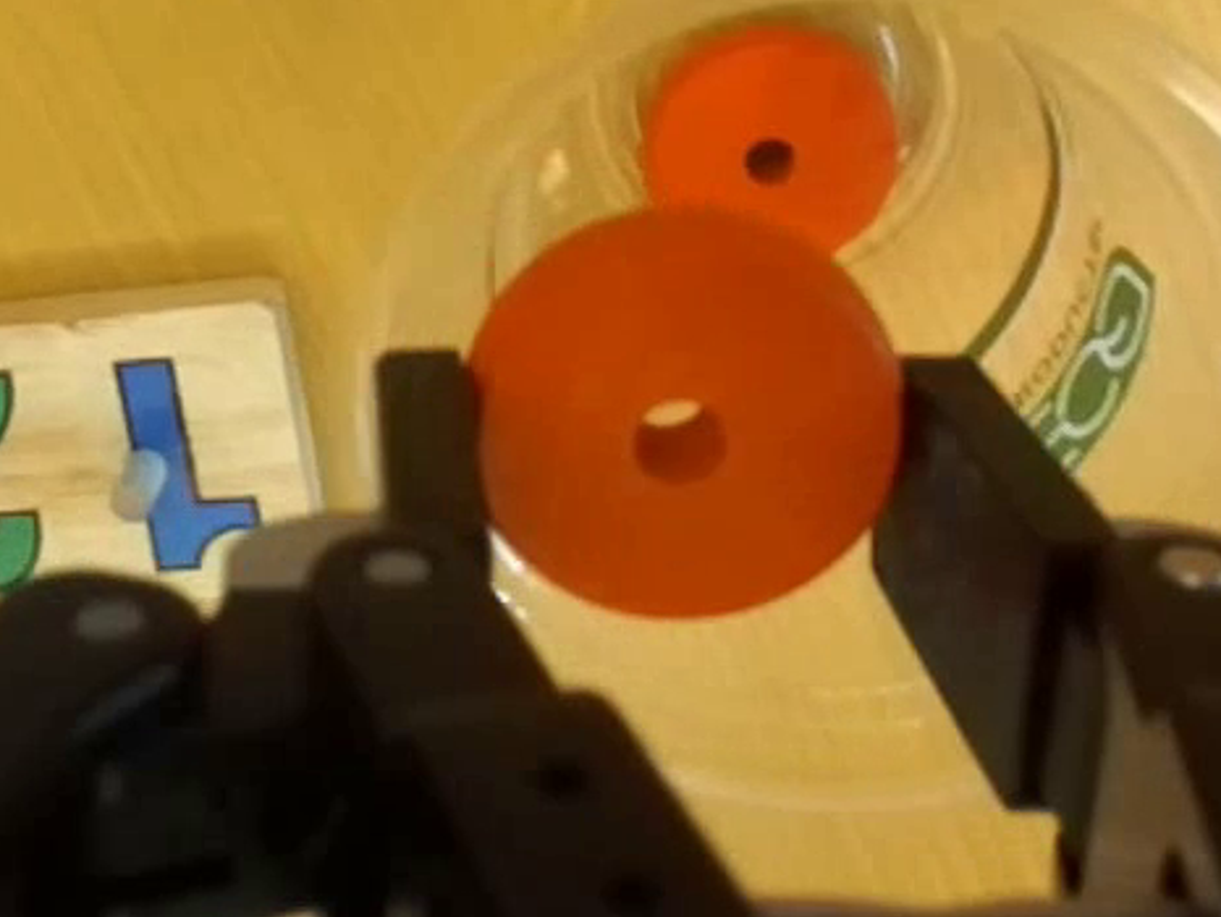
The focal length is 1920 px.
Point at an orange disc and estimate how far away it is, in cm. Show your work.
Location: (682, 357)
Edge pixels: (667, 211), (711, 615)
Size in pixels = sqrt((711 - 667)^2 + (615 - 211)^2) = 406 px
Real size: about 3.5 cm
Distance = focal length * real size / size in pixels = 1920 * 3.5 / 406 = 16.6 cm
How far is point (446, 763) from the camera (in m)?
0.098
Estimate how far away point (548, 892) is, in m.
0.088
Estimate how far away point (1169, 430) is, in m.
0.304
